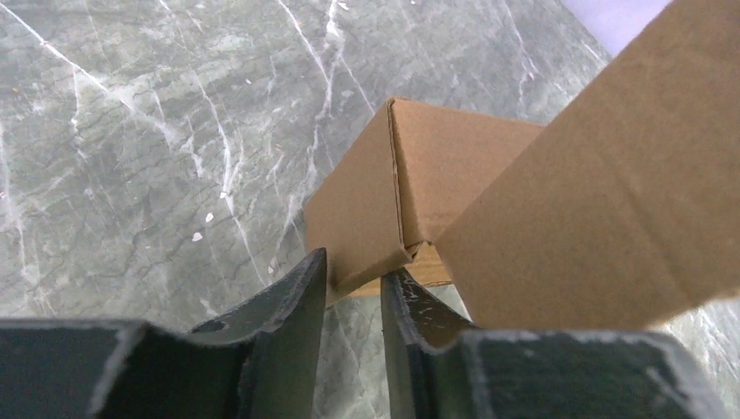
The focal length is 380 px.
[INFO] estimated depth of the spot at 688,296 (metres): 0.06
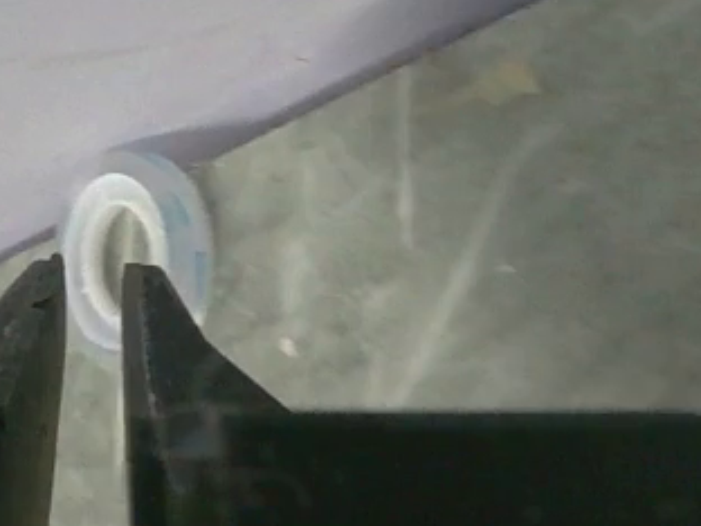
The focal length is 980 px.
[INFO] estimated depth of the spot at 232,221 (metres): 0.20
